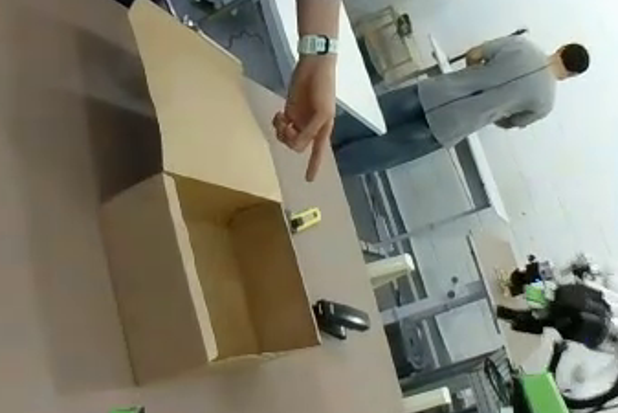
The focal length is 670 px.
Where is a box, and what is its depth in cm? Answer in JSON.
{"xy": [176, 311], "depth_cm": 58.1}
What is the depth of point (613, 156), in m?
3.778
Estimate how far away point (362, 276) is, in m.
1.246
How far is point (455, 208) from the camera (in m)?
4.001
